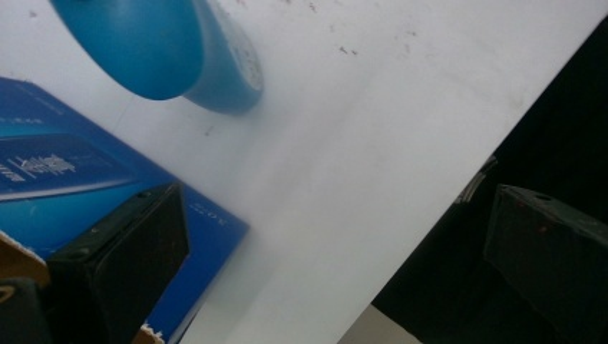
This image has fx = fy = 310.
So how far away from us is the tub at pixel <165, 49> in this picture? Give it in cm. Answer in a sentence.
I'd estimate 12.3 centimeters.
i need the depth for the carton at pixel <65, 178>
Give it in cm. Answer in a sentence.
It's 19.0 centimeters away.
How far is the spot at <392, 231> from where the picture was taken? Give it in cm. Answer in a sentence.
The spot at <392, 231> sits about 28.5 centimeters away.
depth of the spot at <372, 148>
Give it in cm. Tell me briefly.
27.7 centimeters, roughly.
